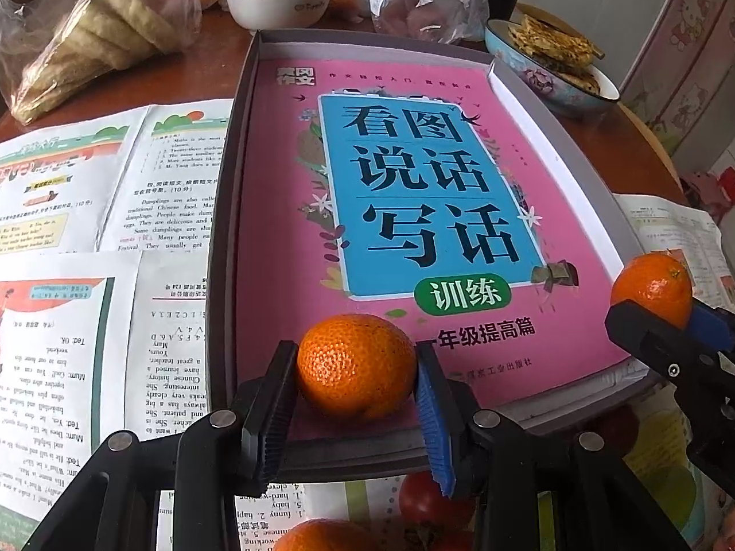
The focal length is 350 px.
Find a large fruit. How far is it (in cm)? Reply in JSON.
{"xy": [354, 363], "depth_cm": 10.0}
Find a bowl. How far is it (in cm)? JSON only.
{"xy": [262, 3], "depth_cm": 25.9}
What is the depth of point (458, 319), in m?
0.155
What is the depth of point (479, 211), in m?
0.195
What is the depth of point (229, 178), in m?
0.154
